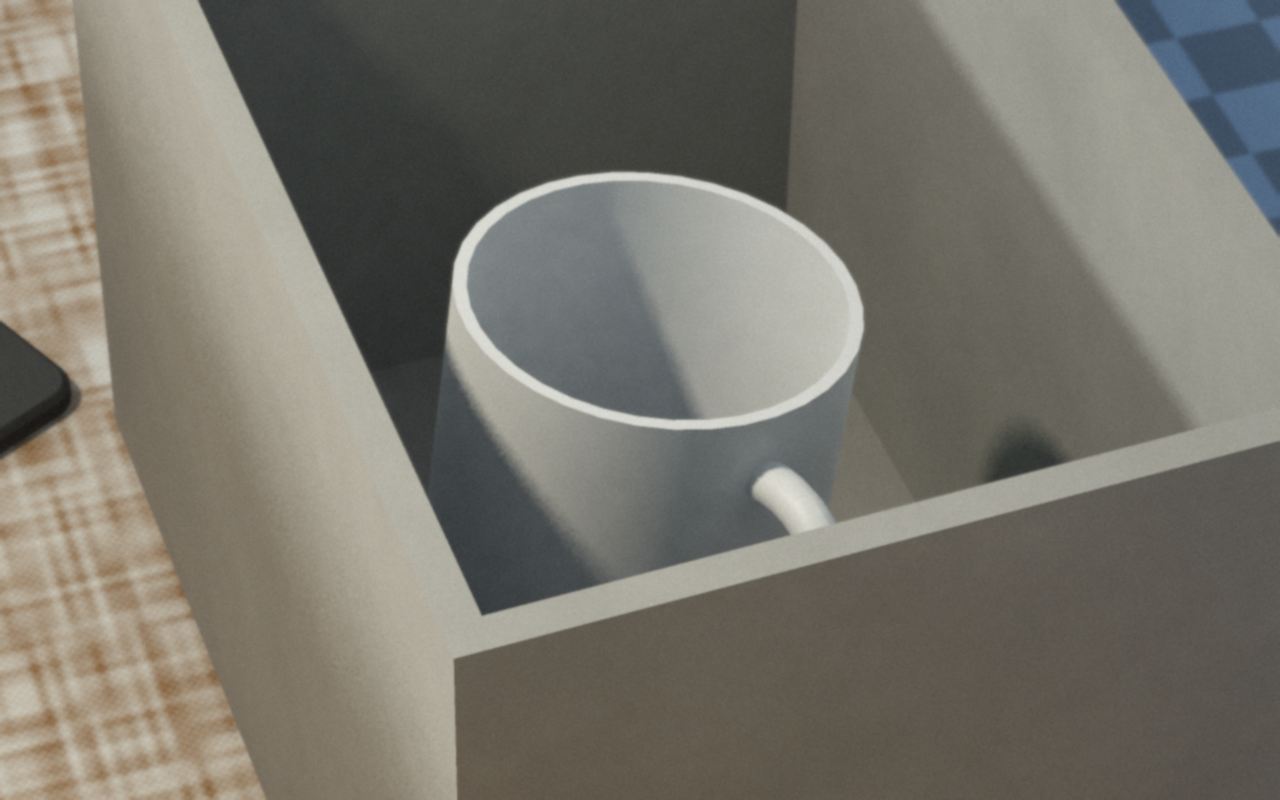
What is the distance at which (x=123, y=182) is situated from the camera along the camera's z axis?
1055mm

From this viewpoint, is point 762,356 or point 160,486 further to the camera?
point 160,486

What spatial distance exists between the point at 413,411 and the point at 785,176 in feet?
0.398

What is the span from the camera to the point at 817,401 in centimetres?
93.0

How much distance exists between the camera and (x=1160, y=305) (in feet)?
3.111

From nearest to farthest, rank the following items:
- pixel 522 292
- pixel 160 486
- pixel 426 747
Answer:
1. pixel 426 747
2. pixel 522 292
3. pixel 160 486

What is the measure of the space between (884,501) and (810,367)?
6.52 inches

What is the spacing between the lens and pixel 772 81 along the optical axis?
1156 millimetres

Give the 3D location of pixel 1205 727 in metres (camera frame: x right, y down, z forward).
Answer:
(0.120, 0.070, 0.916)

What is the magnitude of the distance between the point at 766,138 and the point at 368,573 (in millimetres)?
327

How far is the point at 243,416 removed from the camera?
0.971 meters

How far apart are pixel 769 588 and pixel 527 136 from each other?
32.8 cm

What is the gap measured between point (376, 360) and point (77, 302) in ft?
0.295

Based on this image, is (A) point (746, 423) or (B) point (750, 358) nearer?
(A) point (746, 423)

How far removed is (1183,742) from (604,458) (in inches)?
5.41

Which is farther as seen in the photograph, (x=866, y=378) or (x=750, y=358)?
(x=866, y=378)

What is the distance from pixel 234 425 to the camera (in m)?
0.985

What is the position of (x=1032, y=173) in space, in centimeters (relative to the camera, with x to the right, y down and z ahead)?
(9.2, -5.3, 100.4)

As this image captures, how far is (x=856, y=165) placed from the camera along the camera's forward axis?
112.5cm

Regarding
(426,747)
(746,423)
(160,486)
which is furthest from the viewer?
(160,486)

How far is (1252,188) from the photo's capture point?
248.2 cm

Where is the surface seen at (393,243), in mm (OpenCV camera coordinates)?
(-66, -42, 1147)

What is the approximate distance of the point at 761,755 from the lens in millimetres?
867
